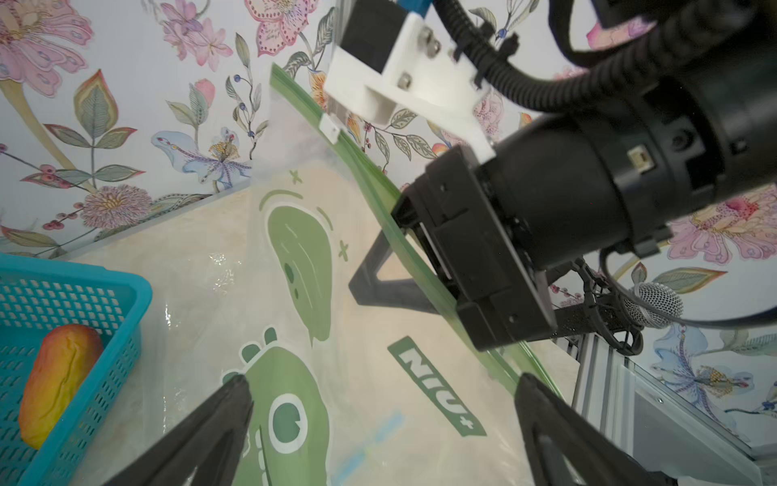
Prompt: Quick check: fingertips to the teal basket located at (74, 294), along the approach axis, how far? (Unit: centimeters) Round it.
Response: 19 centimeters

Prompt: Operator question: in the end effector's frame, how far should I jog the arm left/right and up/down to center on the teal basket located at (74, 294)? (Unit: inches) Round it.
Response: Left by 14 inches, down by 4 inches

